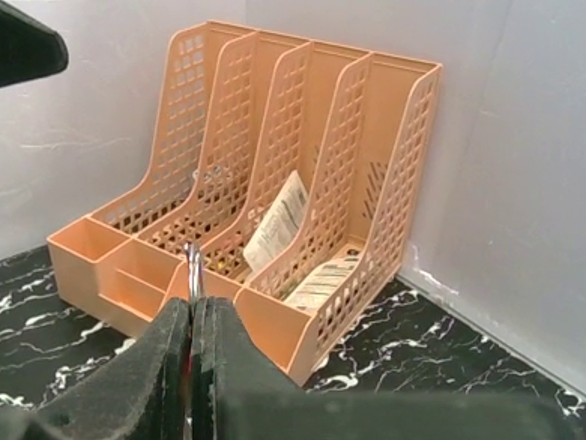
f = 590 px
the surface at (x=179, y=114) range from camera - 79.3 centimeters
the surface at (x=163, y=60) range from camera - 84.4 centimeters
the surface at (x=582, y=105) depth value - 59.3 centimeters
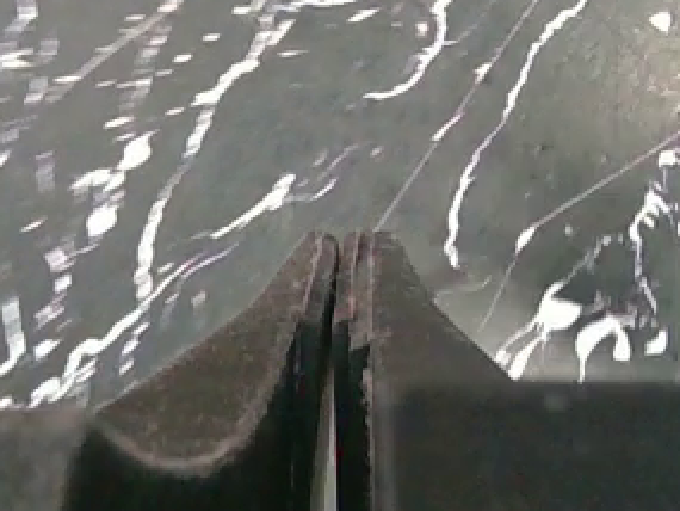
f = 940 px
the surface at (x=118, y=34) range from camera - 26.7 centimeters
the surface at (x=483, y=94) range from camera - 22.9 centimeters
the surface at (x=70, y=39) depth value - 27.3 centimeters
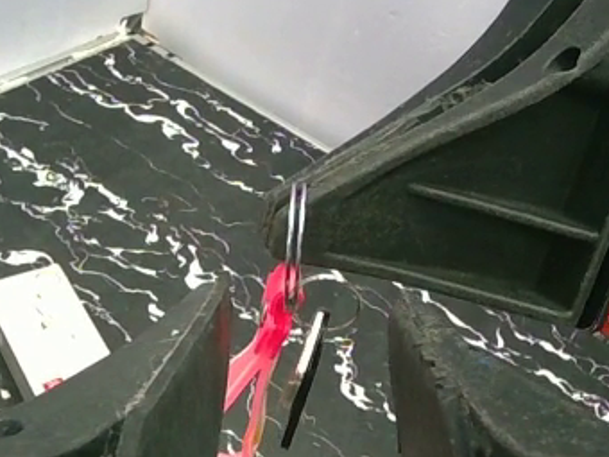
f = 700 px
the surface at (x=47, y=210) range from camera - 58.1 centimeters
the surface at (x=219, y=181) range from camera - 66.4 centimeters
the surface at (x=337, y=190) depth value - 16.2 centimeters
